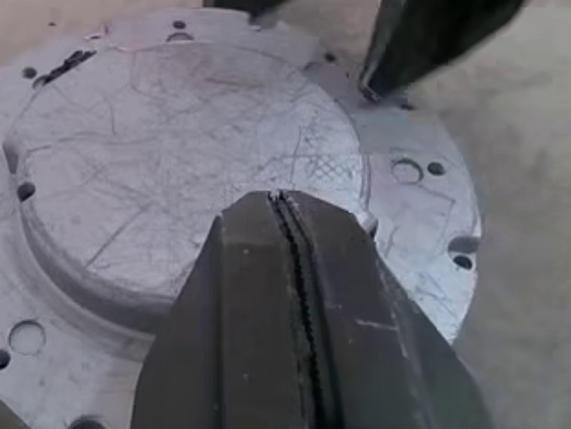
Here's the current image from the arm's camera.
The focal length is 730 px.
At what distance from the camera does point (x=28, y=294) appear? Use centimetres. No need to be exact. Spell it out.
twelve centimetres

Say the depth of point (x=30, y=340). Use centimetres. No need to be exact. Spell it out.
eleven centimetres

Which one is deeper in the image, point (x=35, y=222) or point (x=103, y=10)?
point (x=103, y=10)

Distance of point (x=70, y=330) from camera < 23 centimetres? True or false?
true

